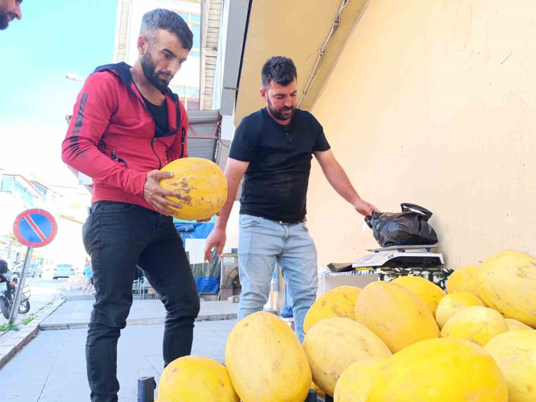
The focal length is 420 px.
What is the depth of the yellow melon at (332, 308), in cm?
191.9
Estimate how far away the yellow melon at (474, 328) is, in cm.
147.5
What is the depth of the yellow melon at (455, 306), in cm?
176.1
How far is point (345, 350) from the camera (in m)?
1.393
